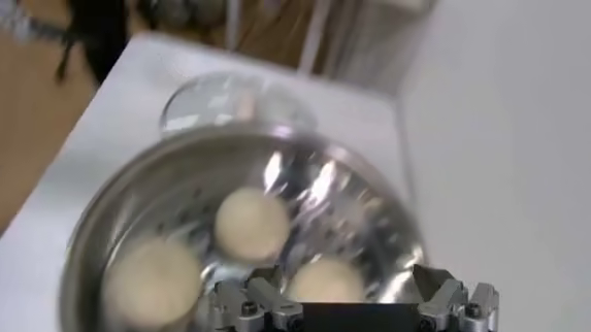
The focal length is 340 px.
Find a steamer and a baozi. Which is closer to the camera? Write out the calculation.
Steamer: at (103, 218), depth ≈ 27.3 cm
Baozi: at (251, 223), depth ≈ 33.2 cm
Comparison: 27.3 < 33.2
Closer to the camera: steamer
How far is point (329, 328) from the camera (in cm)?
15.1
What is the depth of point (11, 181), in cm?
113.3
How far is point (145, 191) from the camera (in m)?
0.32
